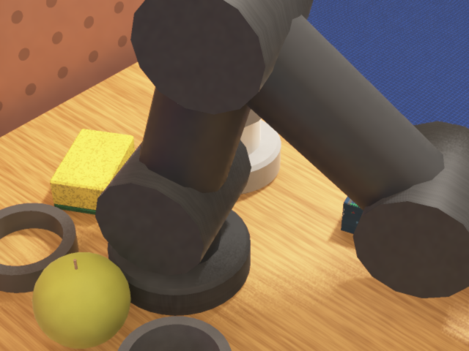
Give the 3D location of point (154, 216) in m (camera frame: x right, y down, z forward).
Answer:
(-0.067, 0.034, 0.740)

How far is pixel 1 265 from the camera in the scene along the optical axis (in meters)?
0.822

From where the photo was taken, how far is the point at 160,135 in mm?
709

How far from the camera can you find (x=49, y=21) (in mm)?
1033

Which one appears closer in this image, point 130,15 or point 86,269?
point 86,269

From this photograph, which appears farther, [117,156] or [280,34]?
[117,156]

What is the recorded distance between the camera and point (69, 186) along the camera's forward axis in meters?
0.891

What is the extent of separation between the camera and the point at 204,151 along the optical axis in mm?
705

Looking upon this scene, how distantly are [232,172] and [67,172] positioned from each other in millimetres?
207

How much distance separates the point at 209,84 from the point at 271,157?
30.3 cm

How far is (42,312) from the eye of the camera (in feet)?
2.423

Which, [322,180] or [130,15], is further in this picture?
[130,15]

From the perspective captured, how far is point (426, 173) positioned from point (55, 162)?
44.7 centimetres

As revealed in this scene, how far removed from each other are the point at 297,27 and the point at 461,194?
184mm

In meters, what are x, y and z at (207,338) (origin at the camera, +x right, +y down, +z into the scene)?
(-0.023, 0.134, 0.731)

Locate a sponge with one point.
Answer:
[89,169]

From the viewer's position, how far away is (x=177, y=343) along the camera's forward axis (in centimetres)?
75.0

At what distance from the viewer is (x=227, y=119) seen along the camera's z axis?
685mm
